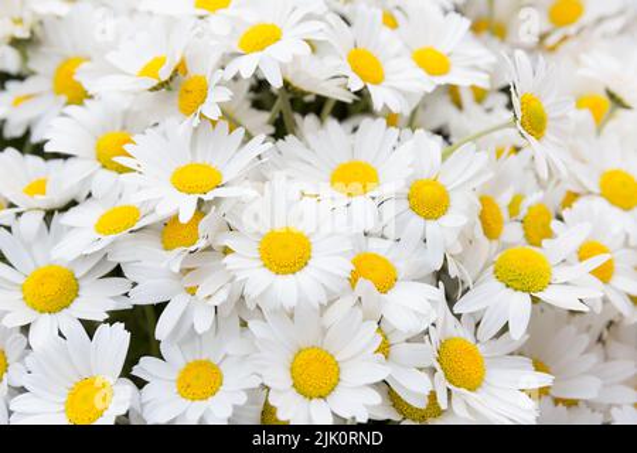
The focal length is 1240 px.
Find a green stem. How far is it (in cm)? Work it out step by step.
Location: (477, 136)
Endpoints: (443, 152), (514, 119)
Size in pixels = √((514 - 443)² + (152 - 119)²) = 78 px
Physical size ≈ 2.3 cm
Distance = focal length × physical size / size in pixels = 1240 × 2.3 / 78 = 36.6 cm
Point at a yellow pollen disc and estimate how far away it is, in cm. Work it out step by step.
Location: (50, 289)
Endpoints: (23, 295), (78, 283)
Size in pixels = √((78 - 23)² + (295 - 283)²) = 56 px
Physical size ≈ 1.5 cm
Distance = focal length × physical size / size in pixels = 1240 × 1.5 / 56 = 33.2 cm
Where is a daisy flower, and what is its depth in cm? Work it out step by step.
Location: (531, 283)
Endpoints: (456, 312), (605, 254)
Size in pixels = √((605 - 456)² + (312 - 254)²) = 160 px
Physical size ≈ 4.4 cm
Distance = focal length × physical size / size in pixels = 1240 × 4.4 / 160 = 34.1 cm
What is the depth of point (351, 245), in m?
0.322
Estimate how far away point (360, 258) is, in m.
0.330
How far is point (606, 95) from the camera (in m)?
0.433
